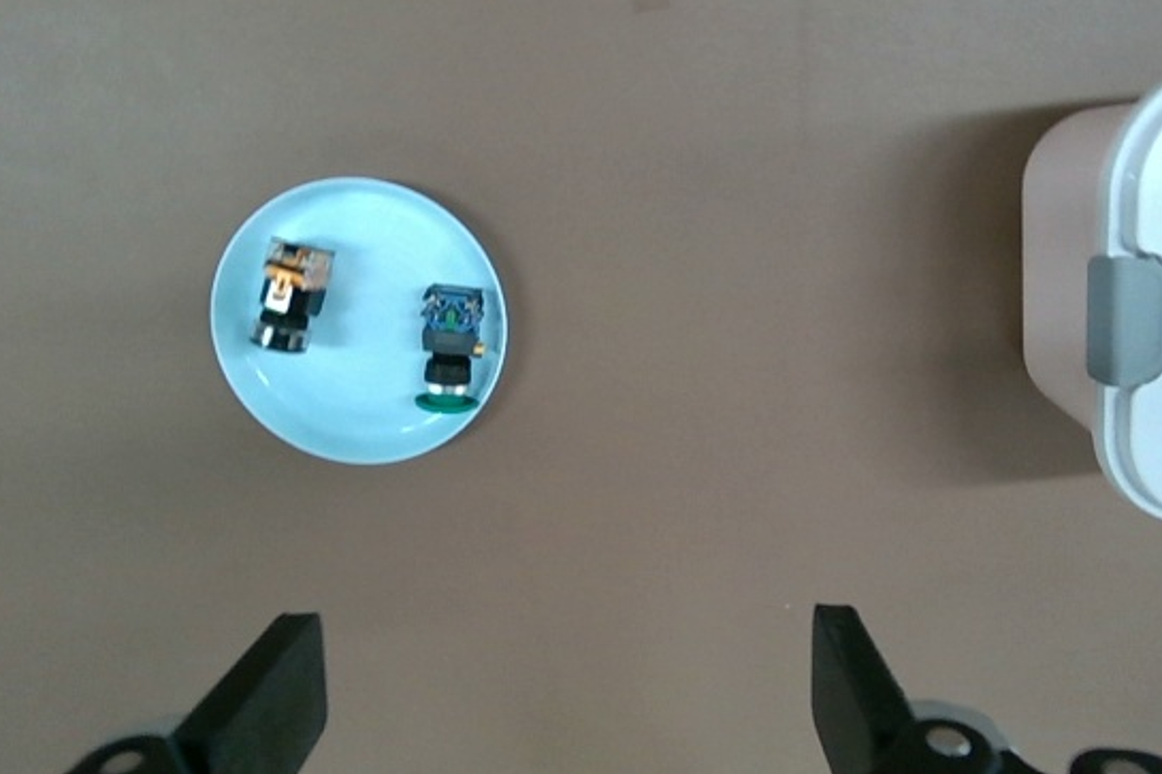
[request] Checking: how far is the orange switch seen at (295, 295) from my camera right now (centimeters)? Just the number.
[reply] 49.1
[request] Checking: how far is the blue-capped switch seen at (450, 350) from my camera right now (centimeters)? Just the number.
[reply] 50.9
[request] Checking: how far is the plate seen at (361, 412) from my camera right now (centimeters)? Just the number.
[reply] 54.1
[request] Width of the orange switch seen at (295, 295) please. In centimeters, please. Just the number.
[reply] 3.5
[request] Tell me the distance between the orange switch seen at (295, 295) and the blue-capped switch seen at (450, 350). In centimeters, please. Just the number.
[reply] 9.7
